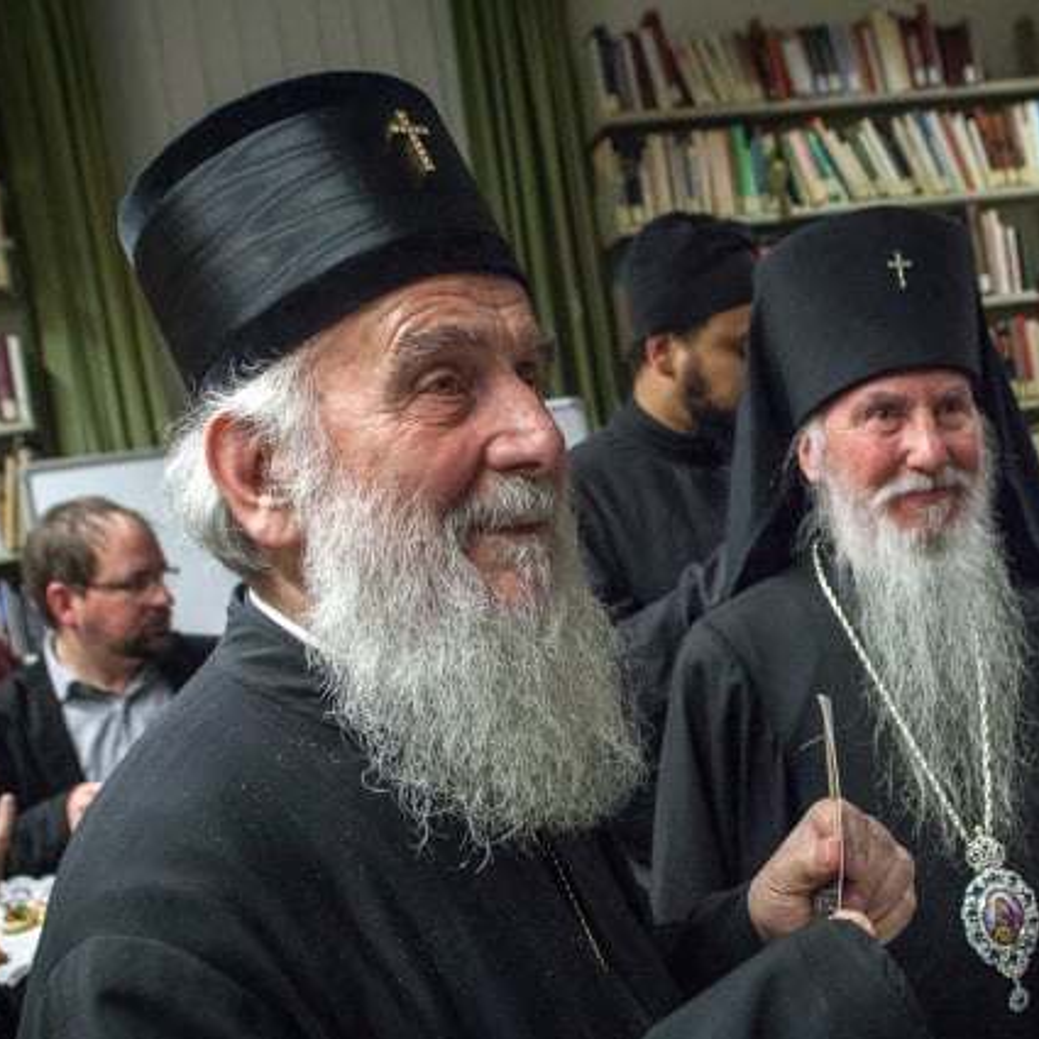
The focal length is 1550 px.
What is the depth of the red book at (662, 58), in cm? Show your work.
Edge pixels: (647, 11), (681, 106)
Physical size ≈ 40.0 cm
Size in pixels = √((681 - 647)² + (106 - 11)²) = 101 px
Distance from the camera = focal length · physical size / size in pixels = 1550 · 40.0 / 101 = 613.9 cm
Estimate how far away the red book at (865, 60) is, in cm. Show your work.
Edge pixels: (860, 19), (878, 94)
Physical size ≈ 31.8 cm
Size in pixels = √((878 - 860)² + (94 - 19)²) = 77 px
Distance from the camera = focal length · physical size / size in pixels = 1550 · 31.8 / 77 = 640.1 cm
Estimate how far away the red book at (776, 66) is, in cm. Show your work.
Edge pixels: (767, 24), (783, 100)
Physical size ≈ 31.3 cm
Size in pixels = √((783 - 767)² + (100 - 24)²) = 78 px
Distance from the camera = focal length · physical size / size in pixels = 1550 · 31.3 / 78 = 622.0 cm
